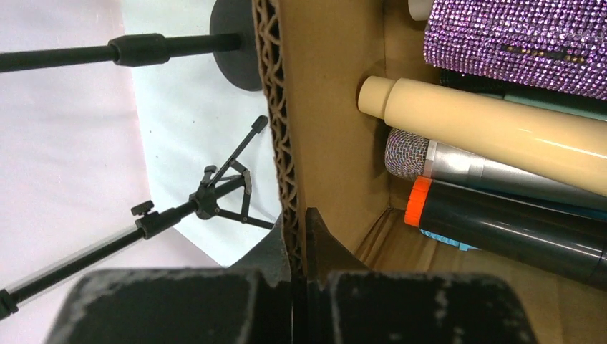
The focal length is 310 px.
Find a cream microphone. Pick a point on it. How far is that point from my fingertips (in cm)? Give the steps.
Where the fingertips would meet: pixel (302, 212), depth ≈ 14.9 cm
Cream microphone: pixel (545, 141), depth ≈ 14.4 cm
Forward = object depth − fingertip depth = 14.4 − 14.9 = -0.5 cm
Right of the fingertips ≈ 11.5 cm
Down from the fingertips ≈ -3.4 cm
Distance = √(forward² + right² + down²) = √((-0.5)² + 11.5² + (-3.4)²) = 12.0 cm
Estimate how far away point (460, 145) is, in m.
0.171
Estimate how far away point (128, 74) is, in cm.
54.2
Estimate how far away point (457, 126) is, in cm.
16.5
